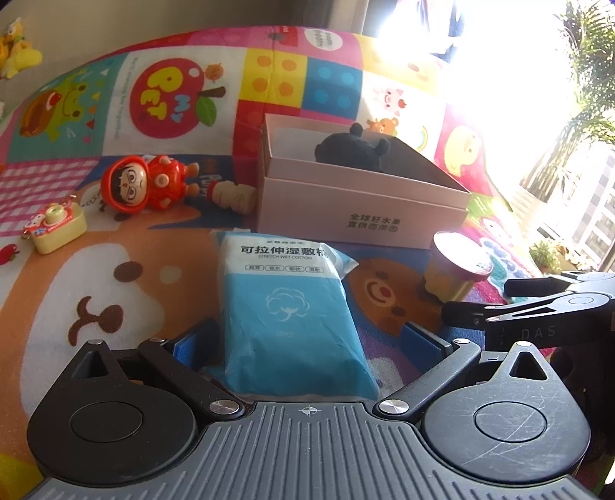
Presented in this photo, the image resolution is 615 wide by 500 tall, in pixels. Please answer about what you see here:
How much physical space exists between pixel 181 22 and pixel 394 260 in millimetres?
1237

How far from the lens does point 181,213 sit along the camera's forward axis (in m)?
0.243

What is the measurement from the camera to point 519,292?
22.4cm

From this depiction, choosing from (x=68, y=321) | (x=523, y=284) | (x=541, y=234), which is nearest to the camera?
(x=68, y=321)

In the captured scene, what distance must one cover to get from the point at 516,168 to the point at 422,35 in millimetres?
1503

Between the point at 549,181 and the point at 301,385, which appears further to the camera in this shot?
the point at 549,181

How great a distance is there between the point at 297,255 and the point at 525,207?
1.728m

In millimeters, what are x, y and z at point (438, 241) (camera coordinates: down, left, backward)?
(-9, -99, -201)

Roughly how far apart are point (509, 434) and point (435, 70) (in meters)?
0.643

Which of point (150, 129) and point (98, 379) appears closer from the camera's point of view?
point (98, 379)

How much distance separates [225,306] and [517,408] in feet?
0.374

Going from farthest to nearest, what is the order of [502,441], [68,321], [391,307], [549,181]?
[549,181], [391,307], [68,321], [502,441]

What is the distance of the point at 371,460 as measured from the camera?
0.143 ft

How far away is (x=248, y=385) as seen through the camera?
0.335 feet

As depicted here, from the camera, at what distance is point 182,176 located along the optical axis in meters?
0.235

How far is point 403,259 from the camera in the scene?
25.1 cm

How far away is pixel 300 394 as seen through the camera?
0.348ft

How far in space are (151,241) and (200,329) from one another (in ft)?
0.410

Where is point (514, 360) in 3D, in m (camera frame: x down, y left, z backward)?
(0.034, -0.066, -0.070)

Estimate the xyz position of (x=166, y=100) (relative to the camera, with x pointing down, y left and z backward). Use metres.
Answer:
(-0.222, 0.205, -0.338)

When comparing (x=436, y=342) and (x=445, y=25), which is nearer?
(x=436, y=342)

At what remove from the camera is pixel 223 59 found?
0.349 meters

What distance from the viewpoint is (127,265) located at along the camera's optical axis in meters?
0.179
